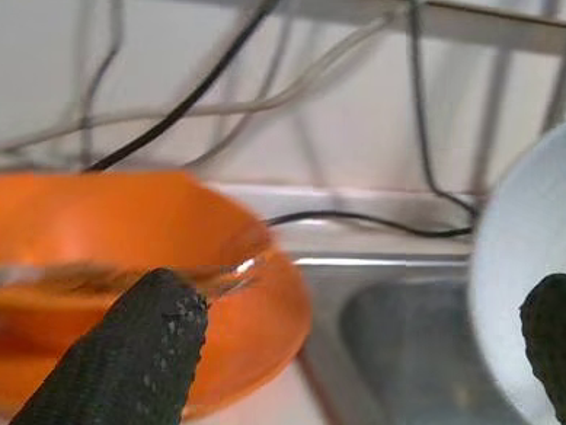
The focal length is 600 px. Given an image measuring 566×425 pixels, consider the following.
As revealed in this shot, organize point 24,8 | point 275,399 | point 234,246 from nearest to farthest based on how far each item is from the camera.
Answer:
point 275,399 < point 234,246 < point 24,8

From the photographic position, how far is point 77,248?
0.36 meters

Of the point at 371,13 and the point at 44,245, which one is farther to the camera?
the point at 371,13

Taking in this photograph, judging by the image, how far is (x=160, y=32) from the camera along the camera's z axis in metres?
0.44

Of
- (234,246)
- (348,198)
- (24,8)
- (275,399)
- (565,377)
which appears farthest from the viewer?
(348,198)

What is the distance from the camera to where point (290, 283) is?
37.4cm

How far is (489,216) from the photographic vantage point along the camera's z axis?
9.38 inches

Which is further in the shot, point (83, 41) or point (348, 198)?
point (348, 198)

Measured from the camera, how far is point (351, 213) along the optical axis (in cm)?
52.2

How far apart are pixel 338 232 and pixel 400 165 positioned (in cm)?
9.0

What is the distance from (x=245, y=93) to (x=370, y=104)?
11.1 centimetres

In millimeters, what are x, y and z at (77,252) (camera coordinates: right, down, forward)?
(-124, 25, 360)

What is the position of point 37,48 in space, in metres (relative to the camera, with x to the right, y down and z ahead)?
(-0.169, -0.112, 0.425)

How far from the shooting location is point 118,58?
1.437ft

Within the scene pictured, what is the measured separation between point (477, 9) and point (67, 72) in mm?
326

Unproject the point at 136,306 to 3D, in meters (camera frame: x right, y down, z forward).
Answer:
(-0.021, 0.014, 0.085)

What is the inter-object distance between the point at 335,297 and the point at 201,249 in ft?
0.33

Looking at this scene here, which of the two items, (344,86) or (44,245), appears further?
(344,86)

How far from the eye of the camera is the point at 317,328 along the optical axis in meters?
0.35

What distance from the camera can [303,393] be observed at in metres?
0.29

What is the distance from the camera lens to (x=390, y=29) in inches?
19.31

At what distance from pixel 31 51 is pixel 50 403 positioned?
1.348ft

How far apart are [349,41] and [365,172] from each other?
0.14 m
